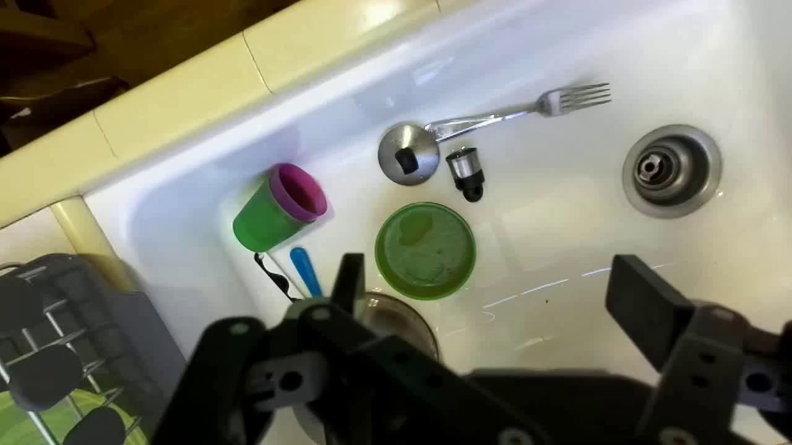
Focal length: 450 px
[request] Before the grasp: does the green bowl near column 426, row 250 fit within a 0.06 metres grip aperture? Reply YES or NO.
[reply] NO
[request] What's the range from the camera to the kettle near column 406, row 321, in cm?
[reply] 55.7 centimetres
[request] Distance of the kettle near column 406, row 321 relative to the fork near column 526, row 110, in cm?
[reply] 28.8 centimetres
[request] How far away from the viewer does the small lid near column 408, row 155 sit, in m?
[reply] 0.540 metres
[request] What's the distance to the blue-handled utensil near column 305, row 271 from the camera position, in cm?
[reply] 60.3 centimetres
